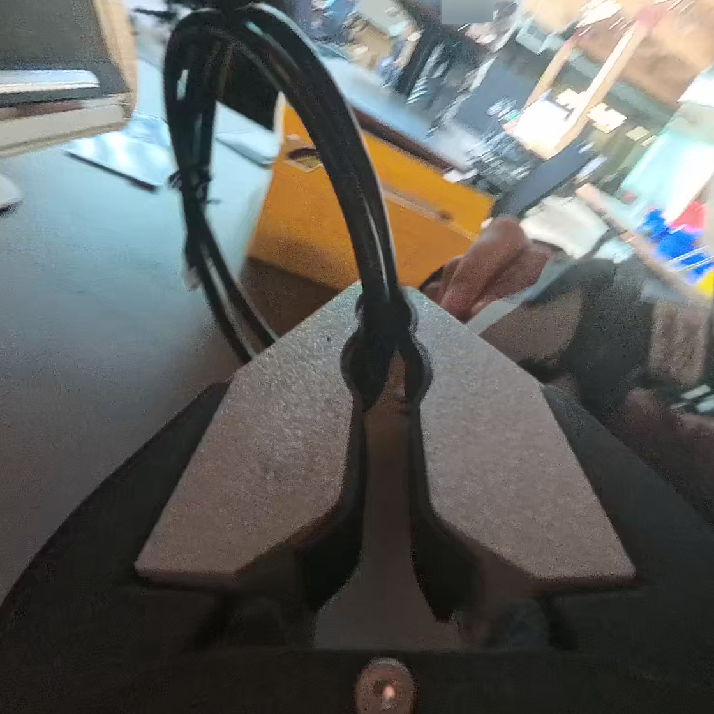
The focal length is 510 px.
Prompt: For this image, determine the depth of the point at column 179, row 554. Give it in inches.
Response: 2.7in

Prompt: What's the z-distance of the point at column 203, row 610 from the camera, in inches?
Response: 2.5in

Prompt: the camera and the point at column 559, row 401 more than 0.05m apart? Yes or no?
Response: yes

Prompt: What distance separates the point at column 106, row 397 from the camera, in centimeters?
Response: 26.3cm

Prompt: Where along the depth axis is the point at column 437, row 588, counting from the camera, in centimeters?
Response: 7.6cm

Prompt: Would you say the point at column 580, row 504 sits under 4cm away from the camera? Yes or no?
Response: no

